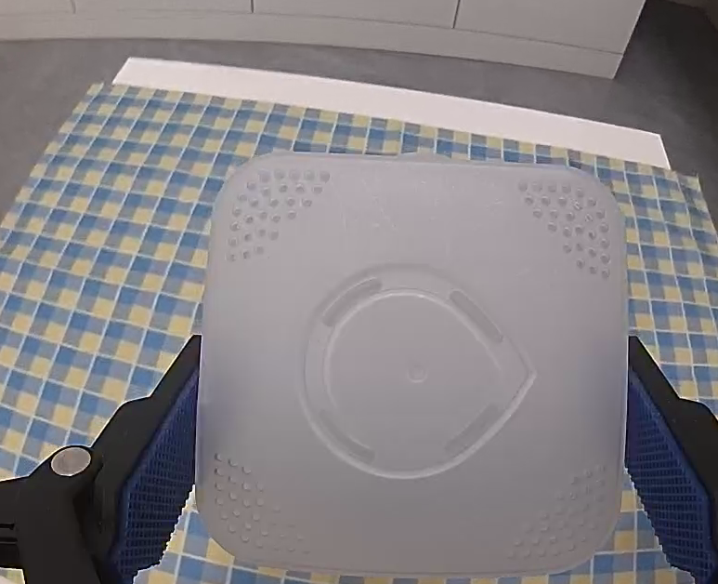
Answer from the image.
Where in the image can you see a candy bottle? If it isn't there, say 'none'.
none
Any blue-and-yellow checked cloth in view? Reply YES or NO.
YES
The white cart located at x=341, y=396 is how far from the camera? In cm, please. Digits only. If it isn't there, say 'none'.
none
